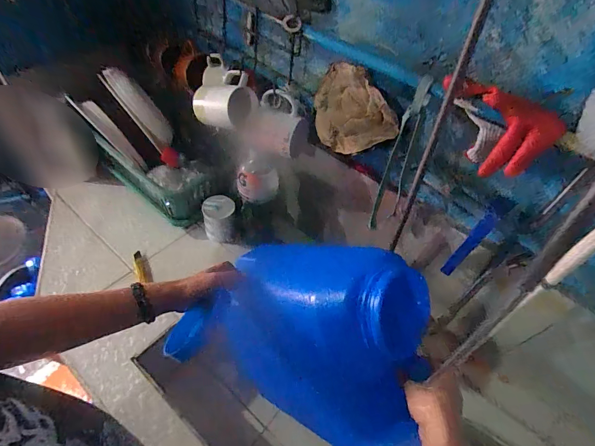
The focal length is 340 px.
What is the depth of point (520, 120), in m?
0.422
